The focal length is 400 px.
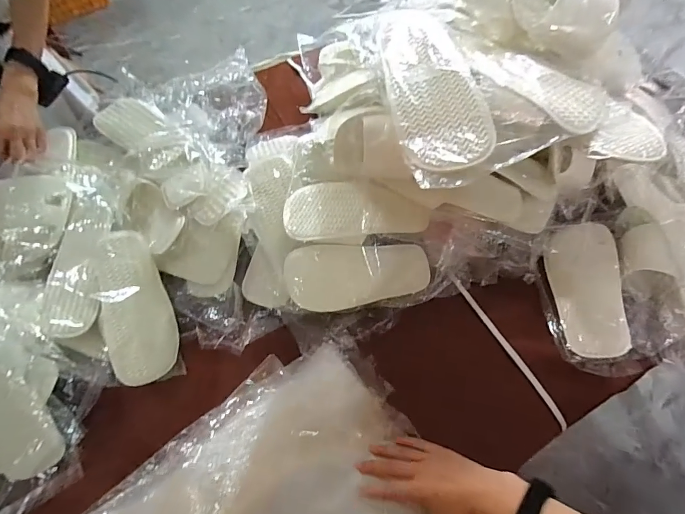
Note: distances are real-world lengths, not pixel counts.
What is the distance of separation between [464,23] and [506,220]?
0.30 metres

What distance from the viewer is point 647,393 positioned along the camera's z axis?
49.78 inches

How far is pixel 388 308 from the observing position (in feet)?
2.07

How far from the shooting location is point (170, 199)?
638 millimetres

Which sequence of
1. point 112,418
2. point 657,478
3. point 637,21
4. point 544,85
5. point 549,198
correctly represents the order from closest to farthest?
1. point 544,85
2. point 112,418
3. point 549,198
4. point 657,478
5. point 637,21

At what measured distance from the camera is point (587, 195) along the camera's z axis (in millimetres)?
654

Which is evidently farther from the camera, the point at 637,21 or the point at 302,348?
the point at 637,21

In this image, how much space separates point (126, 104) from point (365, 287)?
0.63m

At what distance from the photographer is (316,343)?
2.007ft

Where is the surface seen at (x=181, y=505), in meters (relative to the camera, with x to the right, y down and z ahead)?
(-0.200, 0.308, 0.494)

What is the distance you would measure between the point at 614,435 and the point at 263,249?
1.27 metres

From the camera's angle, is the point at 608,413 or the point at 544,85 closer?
the point at 544,85

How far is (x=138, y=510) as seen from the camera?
1.586 feet

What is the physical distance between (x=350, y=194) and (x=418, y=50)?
226 mm

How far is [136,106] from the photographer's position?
81.9 centimetres

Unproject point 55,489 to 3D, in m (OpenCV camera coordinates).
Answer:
(-0.339, 0.274, 0.470)

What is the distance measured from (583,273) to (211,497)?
24.41 inches

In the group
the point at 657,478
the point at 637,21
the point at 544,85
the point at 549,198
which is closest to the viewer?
the point at 544,85

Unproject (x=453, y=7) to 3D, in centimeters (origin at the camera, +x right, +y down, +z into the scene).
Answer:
(16.4, -36.9, 58.8)

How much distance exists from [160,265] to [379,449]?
1.433 ft

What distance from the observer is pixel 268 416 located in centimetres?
53.0

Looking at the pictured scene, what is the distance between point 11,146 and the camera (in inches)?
27.20

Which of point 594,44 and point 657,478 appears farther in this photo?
point 657,478
